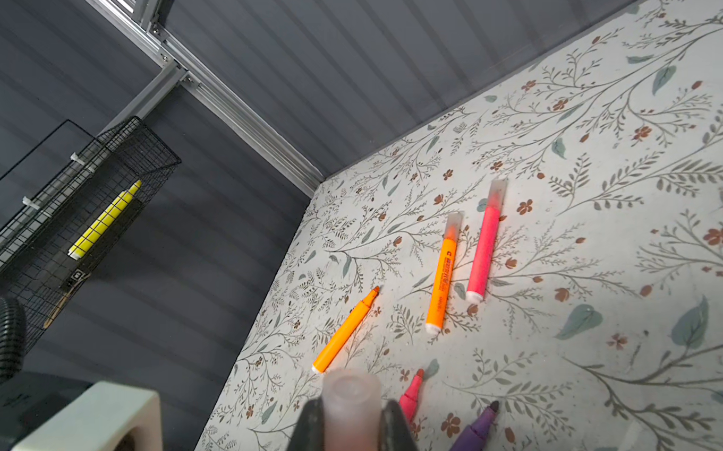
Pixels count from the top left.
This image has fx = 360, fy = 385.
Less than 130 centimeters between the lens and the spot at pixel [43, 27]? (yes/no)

Yes

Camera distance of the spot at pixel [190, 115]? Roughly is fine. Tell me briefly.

About 73 centimeters.

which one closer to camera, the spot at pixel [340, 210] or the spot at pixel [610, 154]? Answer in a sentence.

That would be the spot at pixel [610, 154].

